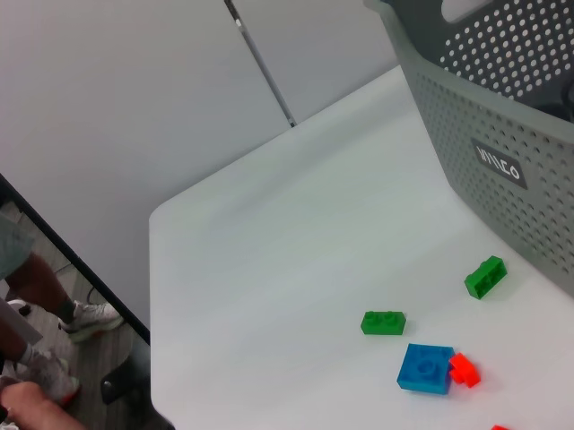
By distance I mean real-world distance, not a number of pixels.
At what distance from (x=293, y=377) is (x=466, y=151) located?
216 mm

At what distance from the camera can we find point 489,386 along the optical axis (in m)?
0.347

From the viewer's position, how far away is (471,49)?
0.496 m

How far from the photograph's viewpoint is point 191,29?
70.7 centimetres

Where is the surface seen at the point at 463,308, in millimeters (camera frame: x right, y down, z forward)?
(126, 67, 403)

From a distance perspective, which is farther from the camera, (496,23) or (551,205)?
(496,23)

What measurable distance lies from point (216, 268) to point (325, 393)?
0.784ft

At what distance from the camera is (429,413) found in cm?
35.2

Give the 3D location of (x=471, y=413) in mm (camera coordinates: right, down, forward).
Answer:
(111, 121, 339)

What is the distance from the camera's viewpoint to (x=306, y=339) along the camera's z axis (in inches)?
17.87

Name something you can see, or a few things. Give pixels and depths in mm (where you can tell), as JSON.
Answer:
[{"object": "wood-pattern floor", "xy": [54, 260]}, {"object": "pale wall", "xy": [117, 81], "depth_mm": 714}, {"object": "white sneaker", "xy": [91, 315], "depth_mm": 2007}]

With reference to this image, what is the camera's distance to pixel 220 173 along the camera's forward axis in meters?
0.794

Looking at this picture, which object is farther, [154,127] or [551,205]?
[154,127]

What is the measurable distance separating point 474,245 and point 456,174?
60mm

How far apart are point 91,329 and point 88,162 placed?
142.6cm

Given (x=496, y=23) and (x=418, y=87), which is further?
(x=496, y=23)

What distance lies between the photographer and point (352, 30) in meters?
0.765

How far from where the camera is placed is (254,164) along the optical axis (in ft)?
2.509
